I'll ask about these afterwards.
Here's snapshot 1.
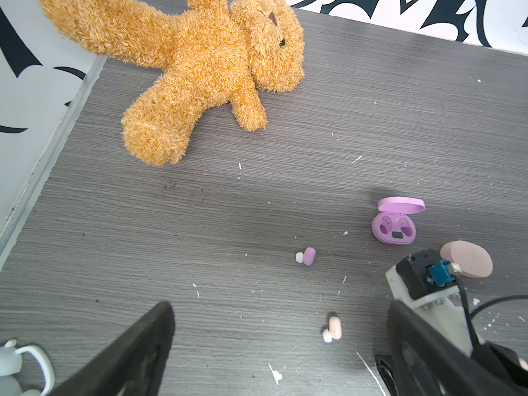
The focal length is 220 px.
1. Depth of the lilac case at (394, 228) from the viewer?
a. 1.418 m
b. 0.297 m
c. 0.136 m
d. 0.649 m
b.
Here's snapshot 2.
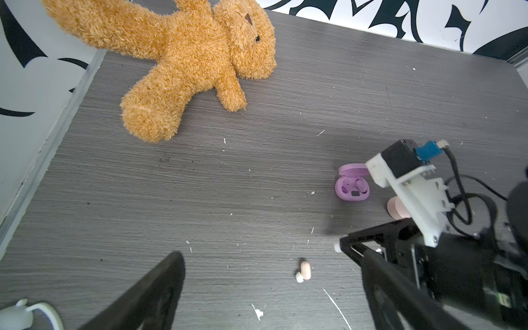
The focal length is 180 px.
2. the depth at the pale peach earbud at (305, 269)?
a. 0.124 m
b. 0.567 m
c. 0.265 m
c.
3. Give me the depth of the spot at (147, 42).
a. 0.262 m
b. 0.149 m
a.
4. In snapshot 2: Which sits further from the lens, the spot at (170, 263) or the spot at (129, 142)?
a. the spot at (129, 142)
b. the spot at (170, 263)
a.
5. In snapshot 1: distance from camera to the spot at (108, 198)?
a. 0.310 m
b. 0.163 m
a.
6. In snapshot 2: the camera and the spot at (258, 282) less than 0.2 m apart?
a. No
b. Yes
a.
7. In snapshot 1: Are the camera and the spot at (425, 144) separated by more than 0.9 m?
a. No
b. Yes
a.
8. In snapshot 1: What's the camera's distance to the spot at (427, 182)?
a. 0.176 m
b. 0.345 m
b.
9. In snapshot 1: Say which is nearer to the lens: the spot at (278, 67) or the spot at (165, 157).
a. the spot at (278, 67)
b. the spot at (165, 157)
b.
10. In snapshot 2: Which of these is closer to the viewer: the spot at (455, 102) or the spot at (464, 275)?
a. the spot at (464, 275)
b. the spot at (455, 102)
a.
